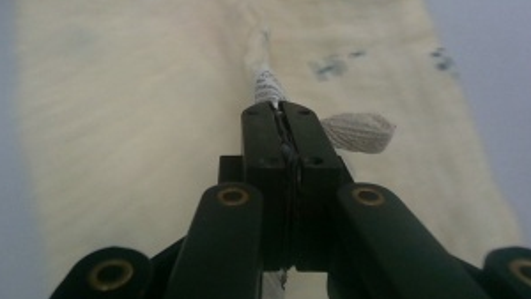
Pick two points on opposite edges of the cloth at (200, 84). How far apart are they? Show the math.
Actual size ≈ 18.8 cm
Edge pixels: (20, 95), (454, 69)
Size in pixels = √((454 − 20)² + (95 − 69)²) = 435 px
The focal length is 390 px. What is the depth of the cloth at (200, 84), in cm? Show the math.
Depth = focal length × actual size ÷ size in pixels = 390 × 18.8 ÷ 435 = 16.9 cm
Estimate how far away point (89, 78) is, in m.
0.17
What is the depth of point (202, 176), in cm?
14.3
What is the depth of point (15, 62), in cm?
17.5
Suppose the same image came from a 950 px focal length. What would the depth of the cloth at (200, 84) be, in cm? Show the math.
Depth = focal length × actual size ÷ size in pixels = 950 × 18.8 ÷ 435 = 41.1 cm
